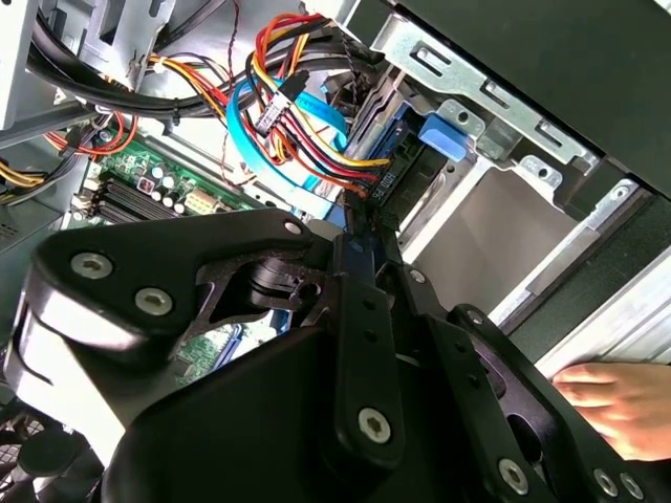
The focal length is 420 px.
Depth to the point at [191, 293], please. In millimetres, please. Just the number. 74
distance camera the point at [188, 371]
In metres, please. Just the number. 0.396
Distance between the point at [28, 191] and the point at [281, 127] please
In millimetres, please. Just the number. 257
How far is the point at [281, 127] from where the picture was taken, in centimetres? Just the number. 14.0
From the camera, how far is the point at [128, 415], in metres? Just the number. 0.063
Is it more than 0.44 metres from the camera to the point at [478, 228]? no
